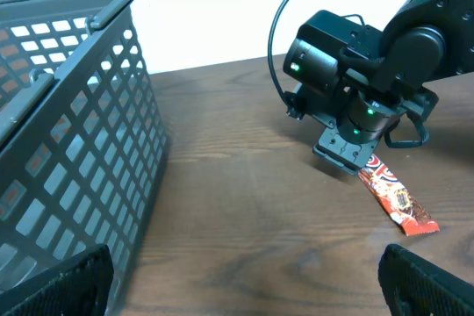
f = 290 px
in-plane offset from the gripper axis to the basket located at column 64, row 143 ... 15.2 cm to the left, then 2.3 cm down.
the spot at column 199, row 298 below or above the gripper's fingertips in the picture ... Below.
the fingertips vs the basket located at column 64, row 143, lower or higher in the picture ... Lower.
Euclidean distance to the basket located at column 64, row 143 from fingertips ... 21.5 cm.
